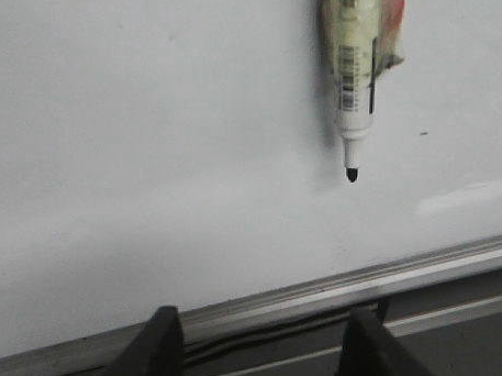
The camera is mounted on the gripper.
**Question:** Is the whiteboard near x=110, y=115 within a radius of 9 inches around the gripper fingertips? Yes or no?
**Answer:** Yes.

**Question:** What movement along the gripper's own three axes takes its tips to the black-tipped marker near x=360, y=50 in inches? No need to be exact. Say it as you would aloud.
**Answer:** Right by one inch, up by two inches, forward by four inches.

